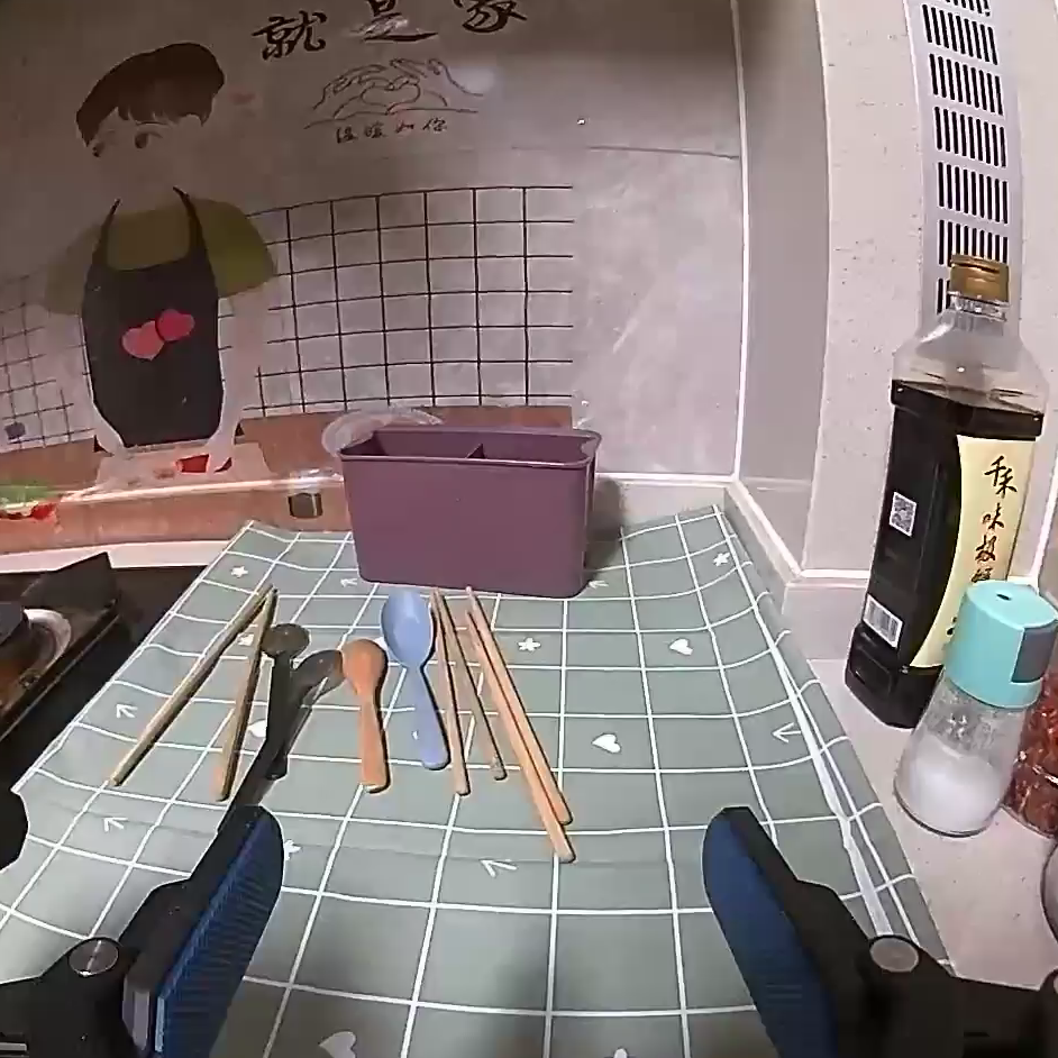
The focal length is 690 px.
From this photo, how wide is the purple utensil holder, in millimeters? 181 mm
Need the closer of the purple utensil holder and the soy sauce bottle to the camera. the soy sauce bottle
